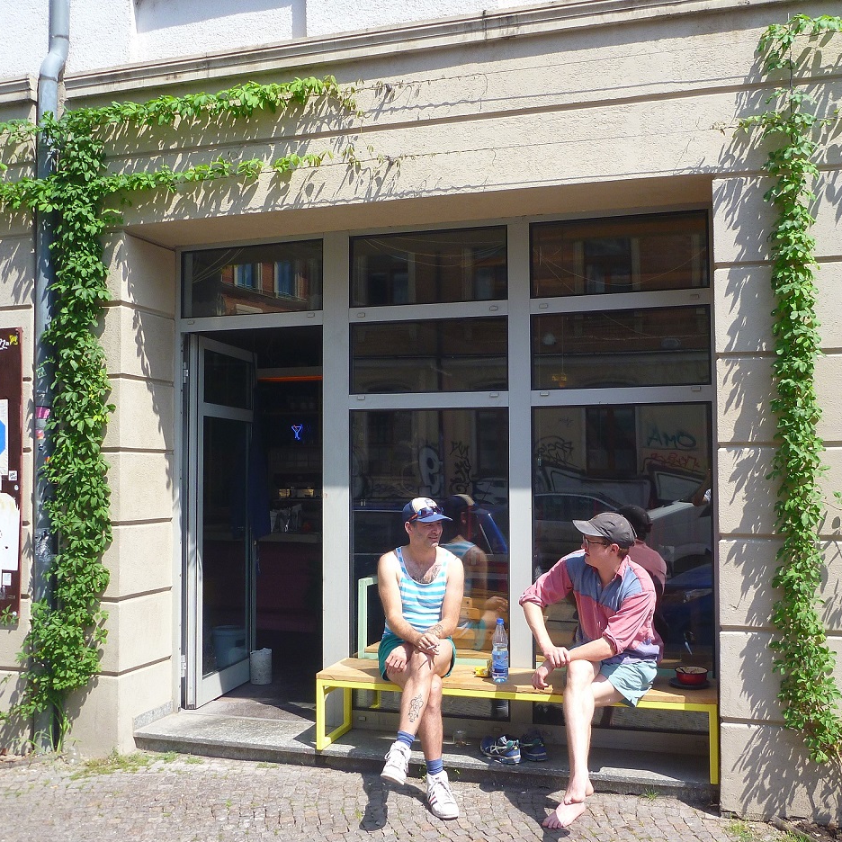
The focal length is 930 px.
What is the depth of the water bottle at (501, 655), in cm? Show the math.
Endpoints: (499, 617), (499, 684)
Physical size ≈ 32.5 cm
Size in the image = 684 - 617 = 67 px
Depth = focal length × physical size / size in the image = 930 × 32.5 / 67 = 451.1 cm
